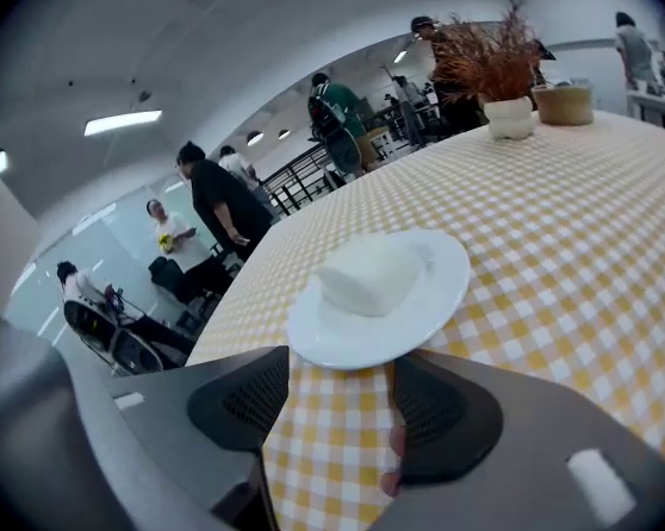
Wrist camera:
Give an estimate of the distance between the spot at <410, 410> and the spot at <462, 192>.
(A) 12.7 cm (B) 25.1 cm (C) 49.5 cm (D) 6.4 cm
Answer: B
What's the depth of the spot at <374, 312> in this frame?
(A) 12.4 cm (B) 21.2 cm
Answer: A
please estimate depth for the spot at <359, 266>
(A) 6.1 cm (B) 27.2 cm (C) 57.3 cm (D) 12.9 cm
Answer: D
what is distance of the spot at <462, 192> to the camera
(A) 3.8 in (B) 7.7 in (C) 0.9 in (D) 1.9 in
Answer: B
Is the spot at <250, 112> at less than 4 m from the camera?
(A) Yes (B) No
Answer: A
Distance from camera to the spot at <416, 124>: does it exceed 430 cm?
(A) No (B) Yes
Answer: A
